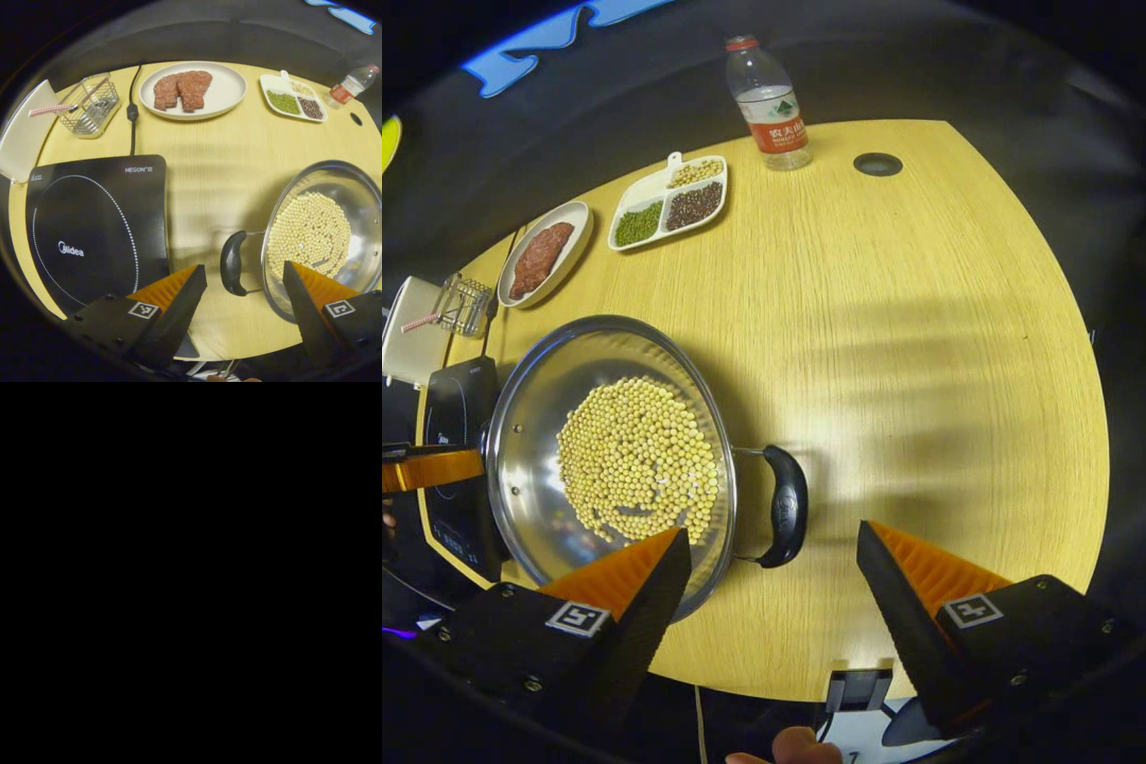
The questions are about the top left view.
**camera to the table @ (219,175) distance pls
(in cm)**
Approx. 24.7 cm.

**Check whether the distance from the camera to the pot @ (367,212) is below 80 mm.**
No.

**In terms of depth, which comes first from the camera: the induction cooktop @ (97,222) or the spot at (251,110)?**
The induction cooktop @ (97,222).

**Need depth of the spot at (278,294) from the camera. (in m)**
Approx. 0.160 m.

